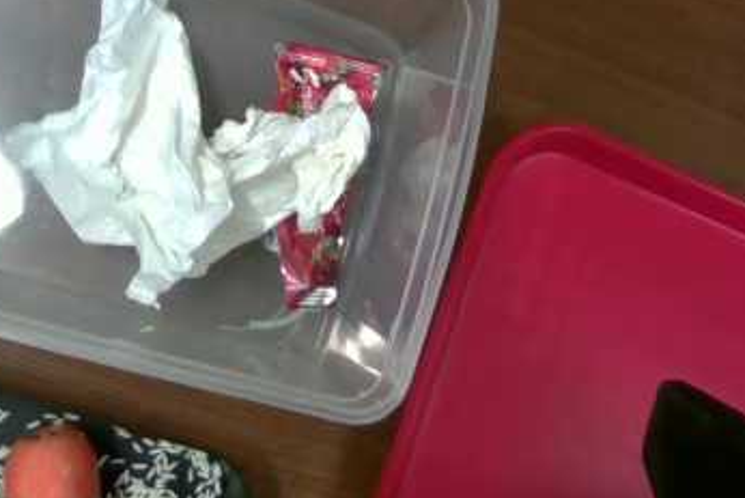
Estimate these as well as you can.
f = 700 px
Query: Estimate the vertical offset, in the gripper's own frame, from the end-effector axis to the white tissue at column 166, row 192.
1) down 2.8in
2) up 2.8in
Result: 1
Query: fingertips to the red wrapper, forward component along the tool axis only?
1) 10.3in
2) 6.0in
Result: 1
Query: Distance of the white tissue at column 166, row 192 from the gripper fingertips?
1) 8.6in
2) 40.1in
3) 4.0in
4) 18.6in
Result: 1
